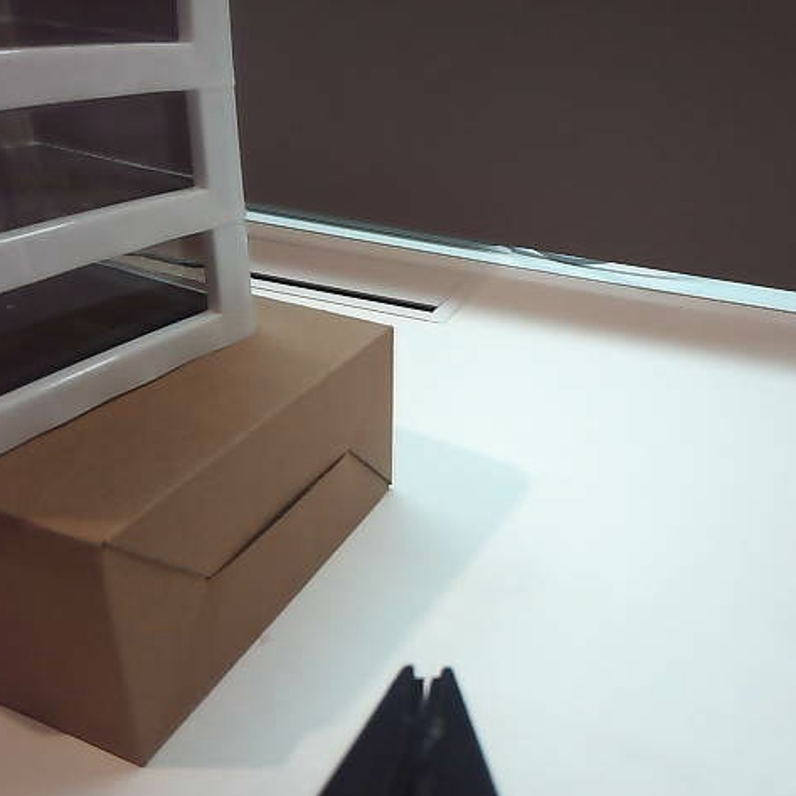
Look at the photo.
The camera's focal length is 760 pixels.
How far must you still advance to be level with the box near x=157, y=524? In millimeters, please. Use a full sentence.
The remaining forward travel before the fingers are even with the box near x=157, y=524 is 111 mm.
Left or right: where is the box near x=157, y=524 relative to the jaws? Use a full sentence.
With the gripper as reference, the box near x=157, y=524 sits to the left.
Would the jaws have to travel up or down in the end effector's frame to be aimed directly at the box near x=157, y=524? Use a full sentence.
In the end effector's frame, the vertical direction toward the box near x=157, y=524 is down.
